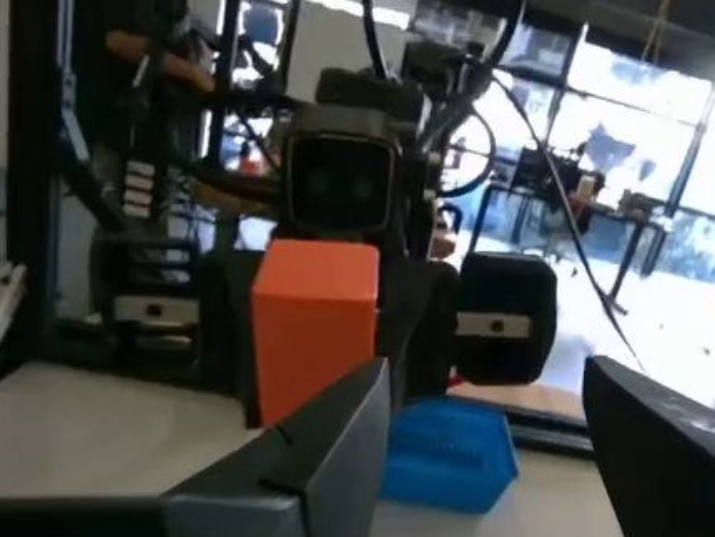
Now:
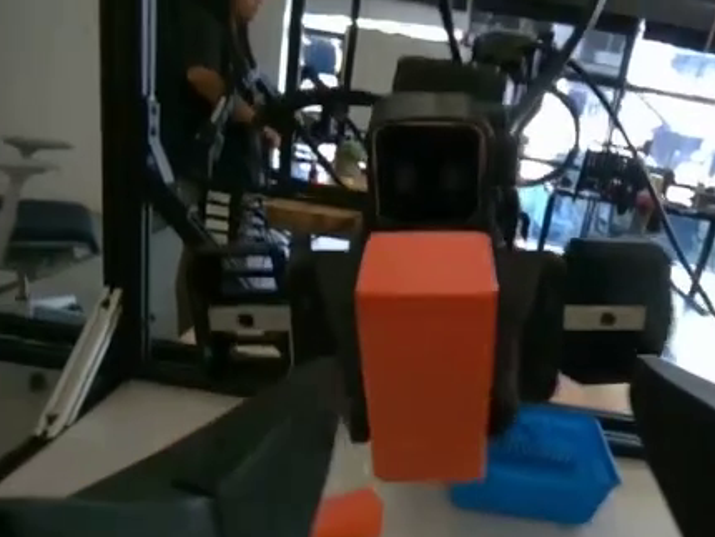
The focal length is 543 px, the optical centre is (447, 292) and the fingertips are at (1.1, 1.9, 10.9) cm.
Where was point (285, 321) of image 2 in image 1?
[193, 314]
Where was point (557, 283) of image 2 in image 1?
[451, 291]
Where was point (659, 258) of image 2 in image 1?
[547, 273]
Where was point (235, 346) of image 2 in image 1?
[142, 335]
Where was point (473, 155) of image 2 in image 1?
[384, 170]
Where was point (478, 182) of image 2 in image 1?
[387, 195]
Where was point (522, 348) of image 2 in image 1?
[412, 350]
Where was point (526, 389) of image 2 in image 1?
[417, 388]
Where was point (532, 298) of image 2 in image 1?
[426, 304]
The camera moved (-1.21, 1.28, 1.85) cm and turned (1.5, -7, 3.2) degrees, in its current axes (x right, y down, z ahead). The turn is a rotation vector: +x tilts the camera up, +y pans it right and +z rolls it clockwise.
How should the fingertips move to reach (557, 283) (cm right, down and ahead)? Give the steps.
Same point in image 1: (451, 291)
Lens distortion: small
With the camera's turn undone = (451, 291) rotated by (-1.5, 7, -3.2) degrees = (518, 303)
Disparity in x = 518 - 557 = -39 px
Pixels from centre = 518 - 447 = 71 px
Depth = (focal length * move right - pixels from centre * move ahead) / disparity = (543 * (-1.21) - 71 * 1.85) / (-39) = (-657.03 - 131.35) / (-39) = -788.38 / (-39) = 20.2 cm
Right of the camera = (x - centre x) * depth / focal length = (557 - 447) * 20.2 / 543 = 4.1 cm
Down from the camera = (y - centre y) * depth / focal length = (283 - 292) * 20.2 / 543 = -0.3 cm
Offset = (right, down, depth) - fingertips = (4.1, -0.3, 20.2) - (1.1, 1.9, 10.9) = (3.0, -2.2, 9.3) cm
Is that point where the fingertips would close? no
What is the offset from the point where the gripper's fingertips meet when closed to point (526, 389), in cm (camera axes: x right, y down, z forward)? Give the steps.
Same point in image 1: (417, 388)
Lens distortion: small
With the camera's turn undone = (417, 388) rotated by (-1.5, 7, -3.2) degrees = (489, 403)
Disparity in x = 489 - 526 = -37 px
Pixels from centre = 489 - 447 = 42 px
Depth = (focal length * move right - pixels from centre * move ahead) / disparity = (543 * (-1.21) - 42 * 1.85) / (-37) = (-657.03 - 77.7) / (-37) = -734.73 / (-37) = 19.9 cm
Right of the camera = (x - centre x) * depth / focal length = (526 - 447) * 19.9 / 543 = 2.9 cm
Down from the camera = (y - centre y) * depth / focal length = (389 - 292) * 19.9 / 543 = 3.6 cm
Offset = (right, down, depth) - fingertips = (2.9, 3.6, 19.9) - (1.1, 1.9, 10.9) = (1.8, 1.7, 9.0) cm
Is that point where the fingertips would close? no
